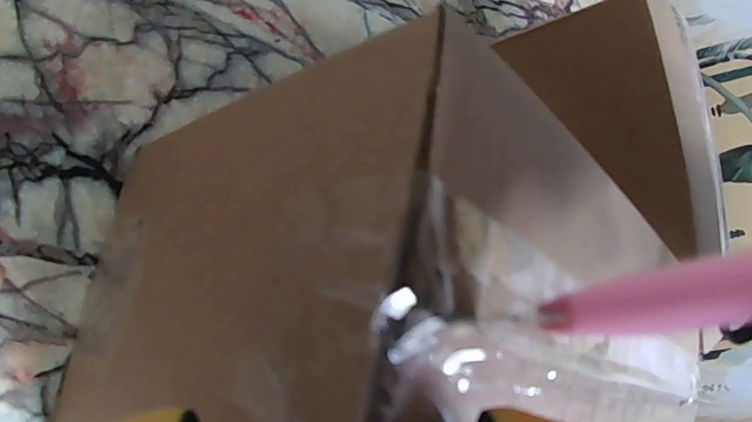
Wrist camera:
Q1. Do I correct left or right to get aligned with the box seen at [252, 263]?
A1. left

Q2. Do I correct left or right to get aligned with the pink cutter seen at [680, 290]?
A2. right

Q3. Along the line the hand is pointing, how far ahead of the fingertips does the box seen at [252, 263] lie? Answer in centimetres. Round it. Digits only.
A3. 4

